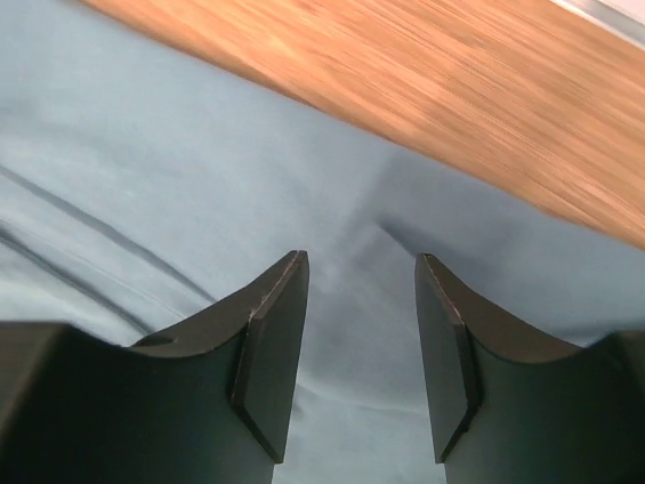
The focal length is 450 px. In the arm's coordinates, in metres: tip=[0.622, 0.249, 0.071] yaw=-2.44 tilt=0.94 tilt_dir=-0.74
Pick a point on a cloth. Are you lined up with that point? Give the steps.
Cloth: at (172, 188)
Going straight down, the gripper lands at: (378, 257)
Error right in the picture ≈ -0.098 m
Error up in the picture ≈ 0.031 m
Picture right, in the arm's axes = (cos(yaw), sin(yaw)) = (cos(-2.44), sin(-2.44)) = (-0.764, -0.645)
Picture up, in the arm's axes = (-sin(yaw), cos(yaw)) = (0.645, -0.764)
Move = error right × picture right + error up × picture up = -0.098 × (-0.764, -0.645) + 0.031 × (0.645, -0.764) = (0.095, 0.040) m
Goal = tip + move = (0.622, 0.249) + (0.095, 0.040) = (0.717, 0.289) m
Length of the move = √(0.095² + 0.040²) = 0.103 m
Lined up (within 0.02 m)? 0.103 ≥ 0.02, so no
